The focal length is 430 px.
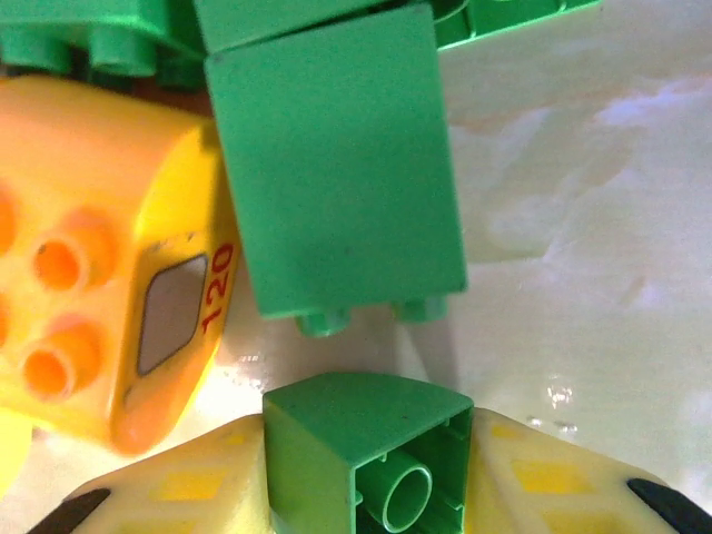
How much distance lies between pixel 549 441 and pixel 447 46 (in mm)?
75

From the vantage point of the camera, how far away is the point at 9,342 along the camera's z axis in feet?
0.211

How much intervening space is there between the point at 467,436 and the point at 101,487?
2.39 inches

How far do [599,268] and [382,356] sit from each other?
4.9 cm

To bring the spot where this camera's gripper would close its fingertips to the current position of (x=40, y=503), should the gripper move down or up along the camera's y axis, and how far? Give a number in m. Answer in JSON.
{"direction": "down", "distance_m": 0.030}

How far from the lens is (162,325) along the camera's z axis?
71 millimetres

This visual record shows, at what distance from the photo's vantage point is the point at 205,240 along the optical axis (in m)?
0.077

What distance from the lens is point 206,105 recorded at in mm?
87

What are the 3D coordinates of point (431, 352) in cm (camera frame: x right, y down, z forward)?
(1.6, 1.9, 9.5)

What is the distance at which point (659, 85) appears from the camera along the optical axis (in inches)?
3.12

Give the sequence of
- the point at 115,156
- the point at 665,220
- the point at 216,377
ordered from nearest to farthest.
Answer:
the point at 115,156 → the point at 665,220 → the point at 216,377

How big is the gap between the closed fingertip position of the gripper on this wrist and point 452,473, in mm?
19

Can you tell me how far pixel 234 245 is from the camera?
0.090 m

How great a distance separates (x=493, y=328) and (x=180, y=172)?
68 mm

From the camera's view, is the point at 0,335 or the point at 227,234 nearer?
the point at 0,335

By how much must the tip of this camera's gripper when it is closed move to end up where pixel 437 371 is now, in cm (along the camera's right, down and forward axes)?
(1.6, -1.4, 0.3)

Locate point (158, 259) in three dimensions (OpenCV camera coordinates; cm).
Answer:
(-3.0, -0.1, 6.5)

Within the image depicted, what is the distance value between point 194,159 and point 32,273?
2.8 cm

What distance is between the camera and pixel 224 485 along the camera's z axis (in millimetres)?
65

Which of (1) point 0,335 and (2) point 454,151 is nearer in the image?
(1) point 0,335

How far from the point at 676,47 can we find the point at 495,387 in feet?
0.242

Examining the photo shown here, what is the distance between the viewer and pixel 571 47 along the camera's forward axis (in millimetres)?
80

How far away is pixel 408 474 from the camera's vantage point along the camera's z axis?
8.1 cm

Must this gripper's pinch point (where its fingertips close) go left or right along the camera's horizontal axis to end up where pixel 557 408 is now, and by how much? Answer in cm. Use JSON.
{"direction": "right", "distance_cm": 4.2}

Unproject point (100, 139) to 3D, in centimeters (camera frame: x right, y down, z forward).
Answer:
(-3.7, -1.9, 6.2)

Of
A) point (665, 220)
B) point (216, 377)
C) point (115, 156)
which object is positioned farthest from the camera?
point (216, 377)

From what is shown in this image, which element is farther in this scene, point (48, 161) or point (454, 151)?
point (454, 151)
